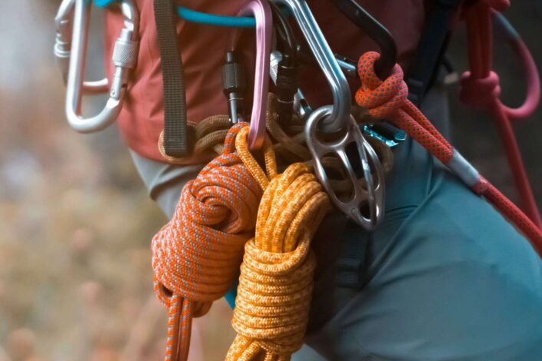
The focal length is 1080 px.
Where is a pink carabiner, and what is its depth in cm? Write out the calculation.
Location: (261, 67)
Edges: (257, 148), (261, 1)
Size in the image = √((261 − 257)² + (148 − 1)²) = 147 px
Actual size ≈ 10.2 cm
Distance from the camera = focal length × actual size / size in the image = 1080 × 10.2 / 147 = 74.9 cm
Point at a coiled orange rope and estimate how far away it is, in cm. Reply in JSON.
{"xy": [274, 289], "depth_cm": 74.2}
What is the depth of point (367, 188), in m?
0.747
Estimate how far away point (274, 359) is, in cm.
78.0
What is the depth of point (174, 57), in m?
0.778
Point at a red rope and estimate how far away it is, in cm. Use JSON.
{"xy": [201, 253], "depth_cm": 76.9}
